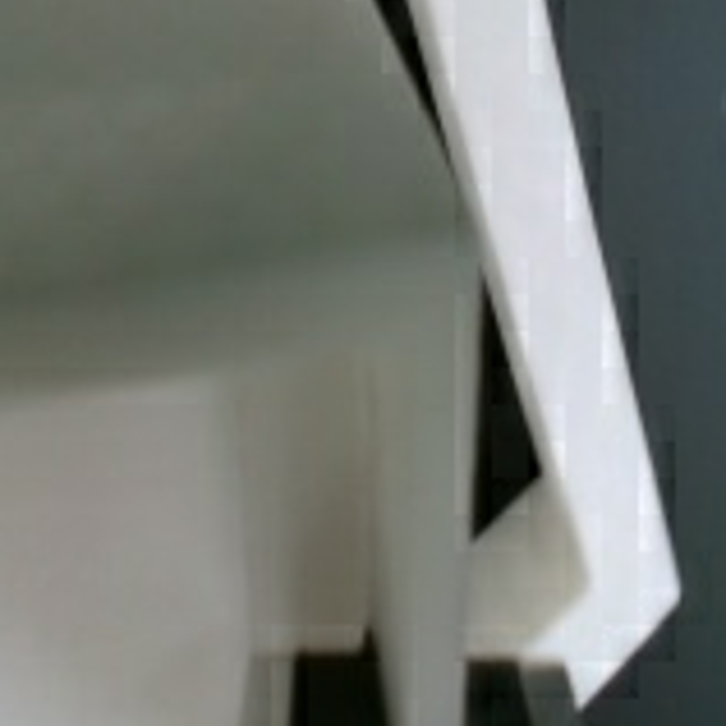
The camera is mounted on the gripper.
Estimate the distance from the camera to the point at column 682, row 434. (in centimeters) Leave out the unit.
21.5
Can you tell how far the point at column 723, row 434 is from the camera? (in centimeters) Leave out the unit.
21.7
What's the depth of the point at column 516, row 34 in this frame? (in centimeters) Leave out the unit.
14.3
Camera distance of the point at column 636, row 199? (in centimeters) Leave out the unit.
19.1
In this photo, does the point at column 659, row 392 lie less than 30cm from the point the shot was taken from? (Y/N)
Y.
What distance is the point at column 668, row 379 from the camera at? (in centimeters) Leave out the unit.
20.9
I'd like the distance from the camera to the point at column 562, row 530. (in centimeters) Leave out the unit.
20.0
